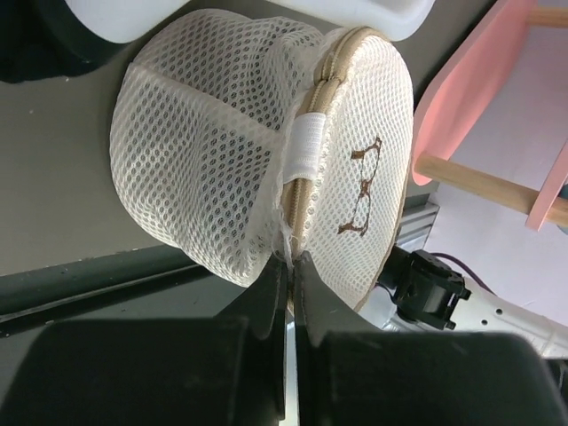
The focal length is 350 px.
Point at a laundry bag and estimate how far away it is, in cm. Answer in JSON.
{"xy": [261, 132], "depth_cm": 15.4}
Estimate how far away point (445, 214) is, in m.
0.774
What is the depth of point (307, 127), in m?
0.123
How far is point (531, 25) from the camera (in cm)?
60.1
